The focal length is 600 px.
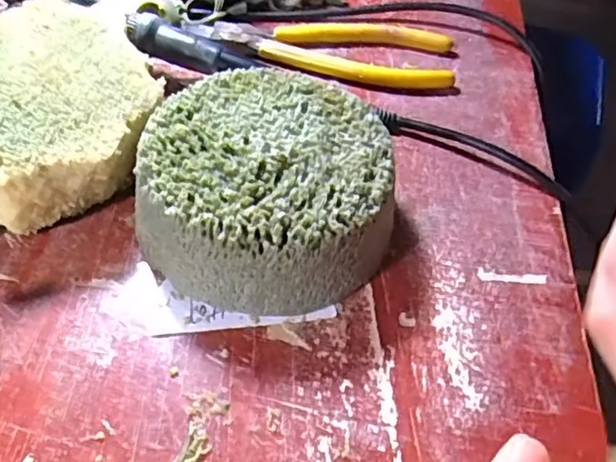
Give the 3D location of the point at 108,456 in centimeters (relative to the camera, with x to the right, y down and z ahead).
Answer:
(-6.7, 7.6, 19.7)

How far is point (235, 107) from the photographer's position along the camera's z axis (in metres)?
0.25

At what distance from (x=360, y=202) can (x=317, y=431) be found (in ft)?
0.28

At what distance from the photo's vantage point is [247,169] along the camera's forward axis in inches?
8.84

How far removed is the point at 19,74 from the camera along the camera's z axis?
0.838ft

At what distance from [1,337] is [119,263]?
0.05 meters

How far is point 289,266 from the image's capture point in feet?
0.72

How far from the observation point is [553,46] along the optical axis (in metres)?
0.86

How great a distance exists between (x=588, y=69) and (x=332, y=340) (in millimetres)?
812

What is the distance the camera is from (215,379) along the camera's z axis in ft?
0.72

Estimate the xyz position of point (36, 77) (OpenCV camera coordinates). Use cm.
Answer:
(-11.8, -6.7, 25.5)

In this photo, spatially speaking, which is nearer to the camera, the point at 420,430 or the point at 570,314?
the point at 420,430

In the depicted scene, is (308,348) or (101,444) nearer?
(101,444)

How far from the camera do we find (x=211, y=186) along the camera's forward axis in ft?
0.72

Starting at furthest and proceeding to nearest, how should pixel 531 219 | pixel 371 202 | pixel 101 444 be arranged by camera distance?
pixel 531 219, pixel 371 202, pixel 101 444

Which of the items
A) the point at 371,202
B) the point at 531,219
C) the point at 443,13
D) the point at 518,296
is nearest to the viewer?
the point at 371,202

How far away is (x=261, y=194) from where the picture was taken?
0.726 feet

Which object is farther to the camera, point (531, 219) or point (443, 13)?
point (443, 13)

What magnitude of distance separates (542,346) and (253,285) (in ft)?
0.38

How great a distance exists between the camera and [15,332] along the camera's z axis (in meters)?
0.22

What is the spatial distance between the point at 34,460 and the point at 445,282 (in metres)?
0.17

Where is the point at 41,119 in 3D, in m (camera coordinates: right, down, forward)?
(-0.109, -0.045, 0.239)

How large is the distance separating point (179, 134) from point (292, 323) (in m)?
0.09
